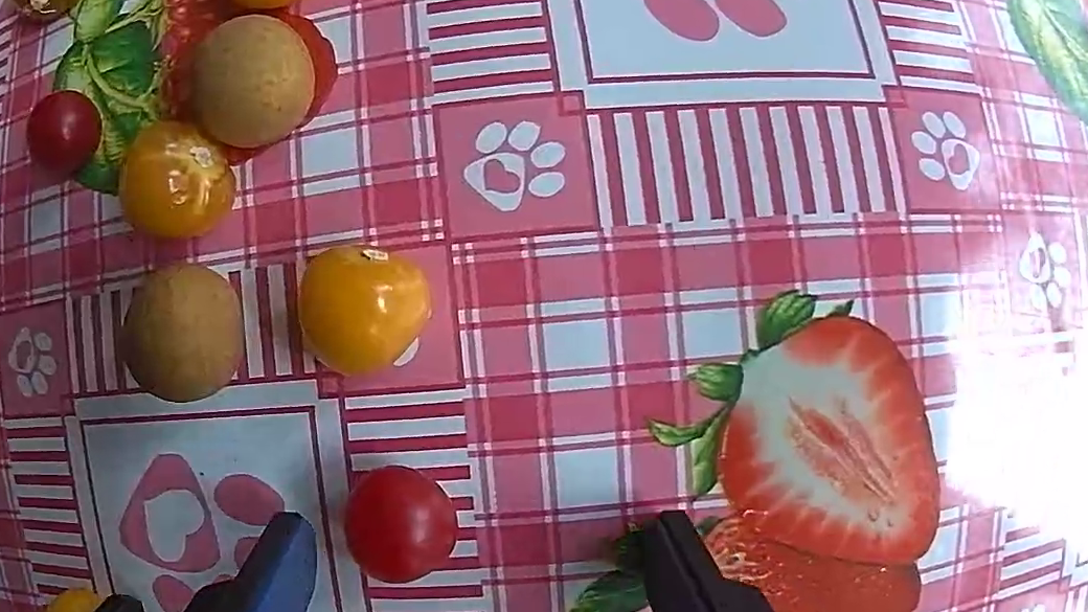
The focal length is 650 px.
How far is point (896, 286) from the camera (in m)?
0.114
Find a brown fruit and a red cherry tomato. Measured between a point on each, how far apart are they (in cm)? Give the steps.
Brown fruit: pixel (181, 334), depth: about 11.1 cm
Red cherry tomato: pixel (402, 518), depth: about 11.2 cm
Gap in the image plane: about 5.3 cm
Depth gap = 11.2 - 11.1 = 0.1 cm
Total distance = sqrt(gap in the image plane^2 + depth gap^2) = sqrt(5.3^2 + 0.1^2) = 5.3 cm
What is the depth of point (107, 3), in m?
0.134
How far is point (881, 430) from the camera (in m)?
0.116
